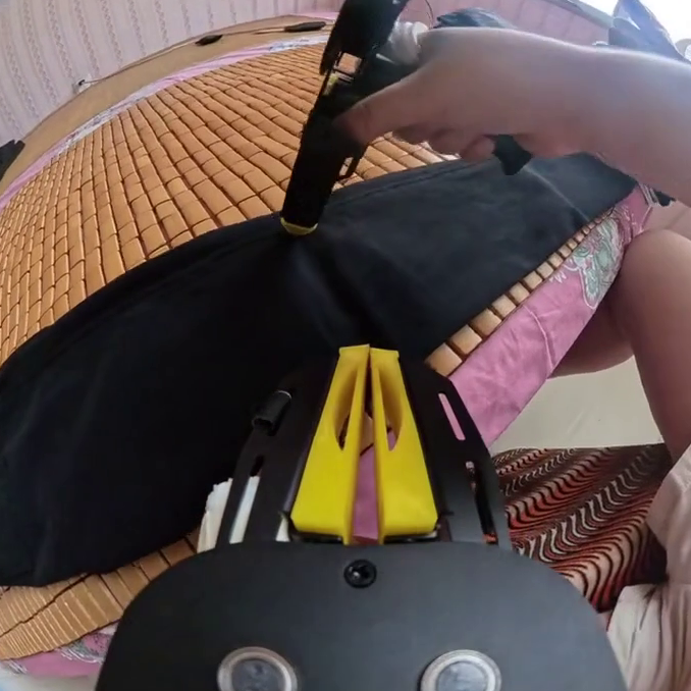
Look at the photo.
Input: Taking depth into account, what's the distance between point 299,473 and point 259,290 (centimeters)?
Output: 14.8 cm
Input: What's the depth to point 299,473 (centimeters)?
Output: 7.1 cm
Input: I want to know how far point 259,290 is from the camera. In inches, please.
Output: 7.6 in
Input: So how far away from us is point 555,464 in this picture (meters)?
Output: 0.336 m
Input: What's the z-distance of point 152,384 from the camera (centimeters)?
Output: 16.6 cm
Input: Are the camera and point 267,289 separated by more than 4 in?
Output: yes
